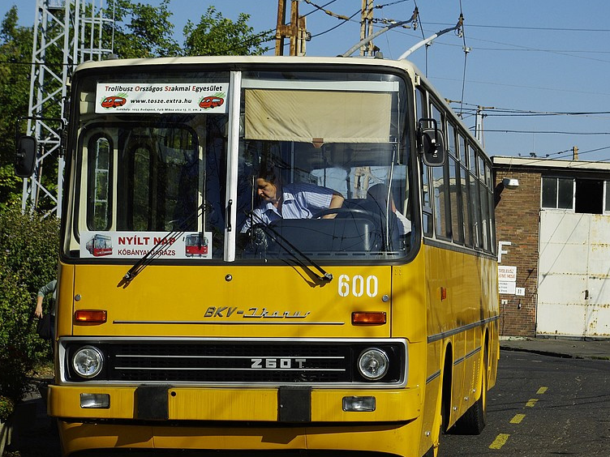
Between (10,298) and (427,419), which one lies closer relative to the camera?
(427,419)

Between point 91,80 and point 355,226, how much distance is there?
2.18 meters

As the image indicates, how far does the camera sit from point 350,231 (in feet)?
24.6

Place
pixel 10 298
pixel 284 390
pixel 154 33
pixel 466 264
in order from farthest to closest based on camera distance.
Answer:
pixel 154 33
pixel 10 298
pixel 466 264
pixel 284 390

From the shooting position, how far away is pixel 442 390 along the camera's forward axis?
899 cm

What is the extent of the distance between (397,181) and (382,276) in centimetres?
69

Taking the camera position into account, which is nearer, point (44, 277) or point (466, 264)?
point (466, 264)

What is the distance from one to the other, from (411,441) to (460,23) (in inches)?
811

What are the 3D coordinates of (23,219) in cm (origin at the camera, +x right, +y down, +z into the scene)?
(-508, -15, 2032)

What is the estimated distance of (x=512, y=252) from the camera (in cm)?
4657

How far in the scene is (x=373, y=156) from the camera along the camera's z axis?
7652 millimetres

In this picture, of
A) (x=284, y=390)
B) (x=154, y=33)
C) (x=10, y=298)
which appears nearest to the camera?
(x=284, y=390)

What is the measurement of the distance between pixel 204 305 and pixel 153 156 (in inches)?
45.0

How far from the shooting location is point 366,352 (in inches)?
289

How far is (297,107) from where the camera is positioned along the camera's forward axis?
25.2 feet

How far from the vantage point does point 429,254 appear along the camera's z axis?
7967 mm

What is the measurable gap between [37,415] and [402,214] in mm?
6717

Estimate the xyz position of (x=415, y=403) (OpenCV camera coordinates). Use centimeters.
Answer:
(73, 116, 739)

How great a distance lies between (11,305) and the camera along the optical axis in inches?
681

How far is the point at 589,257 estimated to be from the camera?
153 ft

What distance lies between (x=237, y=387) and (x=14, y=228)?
44.4 ft

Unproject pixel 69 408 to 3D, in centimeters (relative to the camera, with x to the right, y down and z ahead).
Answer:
(-157, 120, 750)

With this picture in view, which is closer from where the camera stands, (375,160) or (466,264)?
(375,160)
